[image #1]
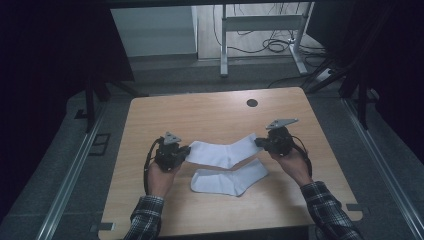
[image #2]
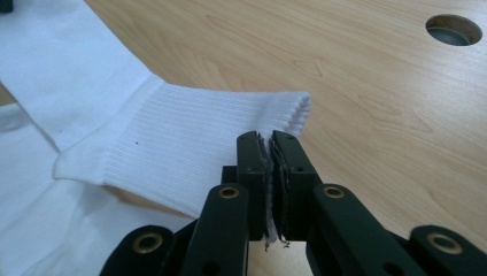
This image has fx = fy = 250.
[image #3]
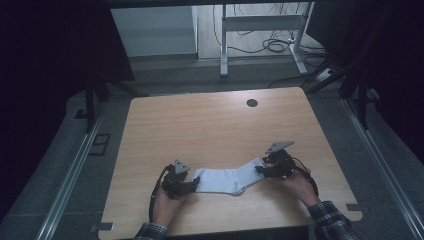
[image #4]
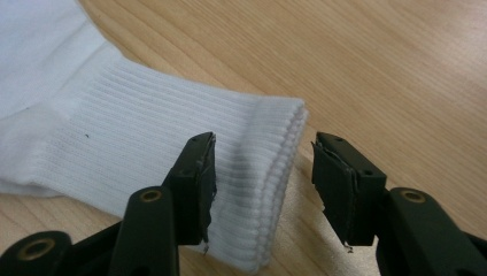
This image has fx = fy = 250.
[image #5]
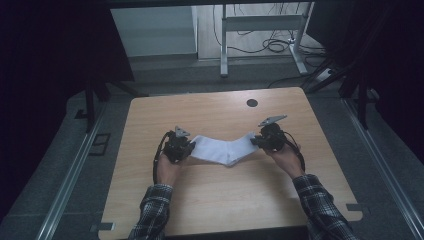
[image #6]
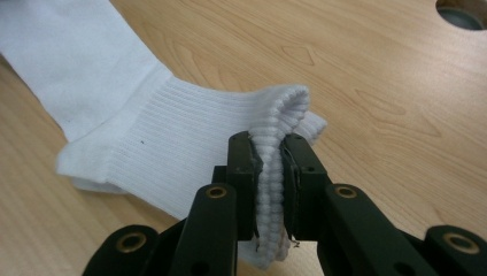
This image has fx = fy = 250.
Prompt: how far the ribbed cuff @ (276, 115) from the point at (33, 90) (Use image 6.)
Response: Approximately 7.5in.

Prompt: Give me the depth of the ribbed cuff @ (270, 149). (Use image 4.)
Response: I'd say 4.3in.

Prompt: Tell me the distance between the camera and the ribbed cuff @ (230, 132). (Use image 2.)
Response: 4.7in from the camera.

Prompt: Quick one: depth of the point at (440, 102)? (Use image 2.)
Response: The camera is 8.3in from the point at (440, 102).

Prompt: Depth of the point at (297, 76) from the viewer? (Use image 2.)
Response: Roughly 9.3in.

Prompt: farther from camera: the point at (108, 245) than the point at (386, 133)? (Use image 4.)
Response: nope

